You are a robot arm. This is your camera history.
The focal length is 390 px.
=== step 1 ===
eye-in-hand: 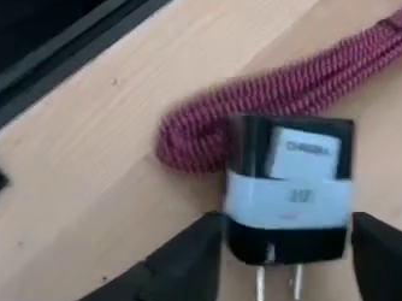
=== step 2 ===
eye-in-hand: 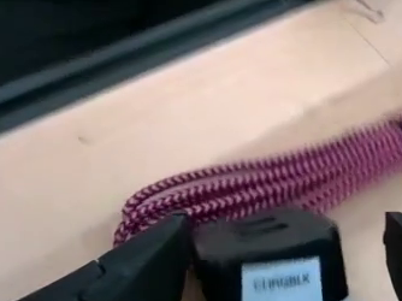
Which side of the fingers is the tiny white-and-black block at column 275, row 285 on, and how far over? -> My estimate is 0.4 centimetres to the left.
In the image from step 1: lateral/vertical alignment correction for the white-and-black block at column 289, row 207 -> Correction is 0.1 centimetres to the right and 0.8 centimetres up.
